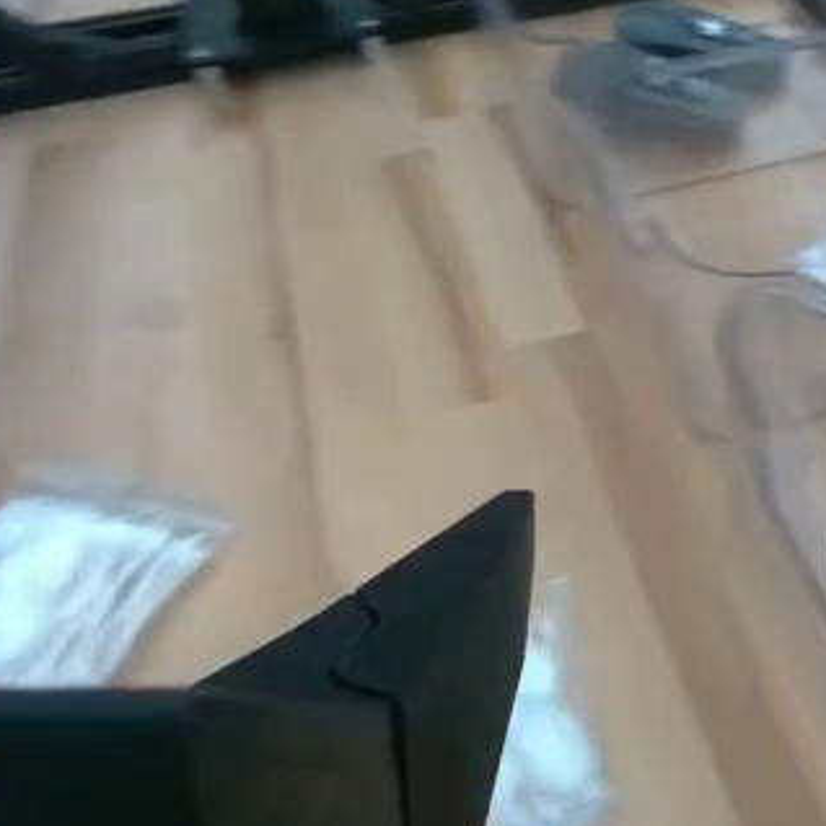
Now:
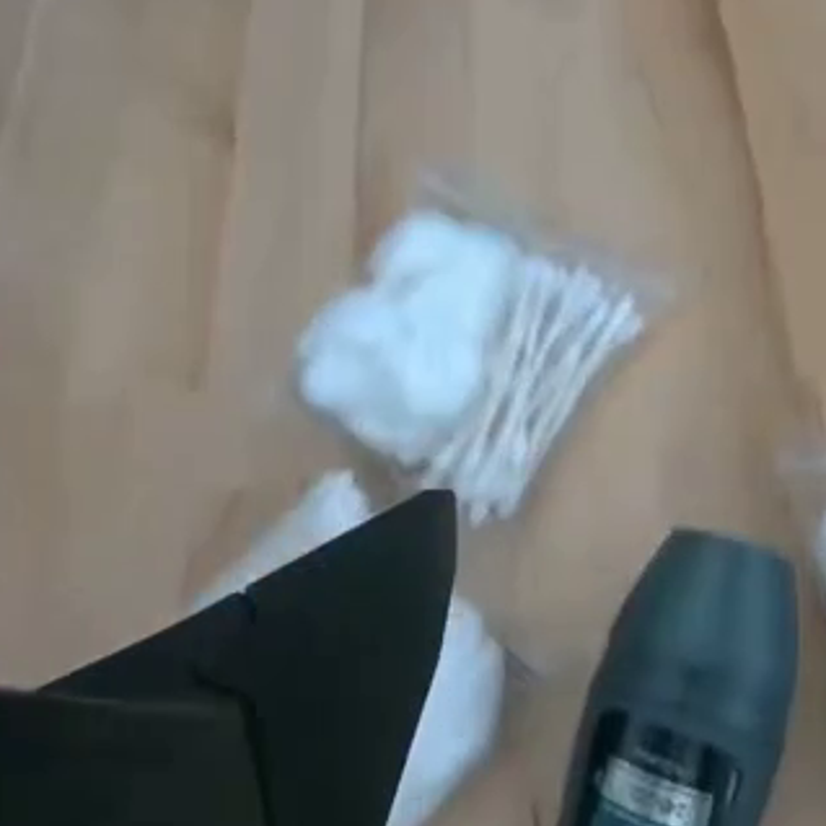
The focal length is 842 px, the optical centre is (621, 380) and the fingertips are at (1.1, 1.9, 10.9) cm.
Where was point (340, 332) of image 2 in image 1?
out of view
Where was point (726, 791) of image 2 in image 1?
out of view
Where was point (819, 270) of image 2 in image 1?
[352, 487]
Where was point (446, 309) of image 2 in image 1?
[27, 572]
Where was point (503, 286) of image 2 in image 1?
[79, 546]
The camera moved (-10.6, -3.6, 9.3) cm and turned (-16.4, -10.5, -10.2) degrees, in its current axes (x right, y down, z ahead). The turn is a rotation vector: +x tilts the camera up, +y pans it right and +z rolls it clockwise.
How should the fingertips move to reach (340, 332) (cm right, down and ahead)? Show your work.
Same point in image 1: out of view, so can't triangulate
Estimated depth ~ 24.0 cm
Right of the camera = (x - centre x) * depth / focal length = (340 - 621) * 24.0 / 842 = -8.0 cm
Down from the camera = (y - centre y) * depth / focal length = (332 - 380) * 24.0 / 842 = -1.4 cm
Offset = (right, down, depth) - fingertips = (-8.0, -1.4, 24.0) - (1.1, 1.9, 10.9) = (-9.1, -3.3, 13.1) cm
Between the fingers? no
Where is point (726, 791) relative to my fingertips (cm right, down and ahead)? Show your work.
Same point in image 1: out of view, so can't triangulate
Estimated depth ~ 17.6 cm
Right of the camera = (x - centre x) * depth / focal length = (726 - 621) * 17.6 / 842 = 2.2 cm
Down from the camera = (y - centre y) * depth / focal length = (791 - 380) * 17.6 / 842 = 8.6 cm
Offset = (right, down, depth) - fingertips = (2.2, 8.6, 17.6) - (1.1, 1.9, 10.9) = (1.1, 6.7, 6.7) cm
Between the fingers? no
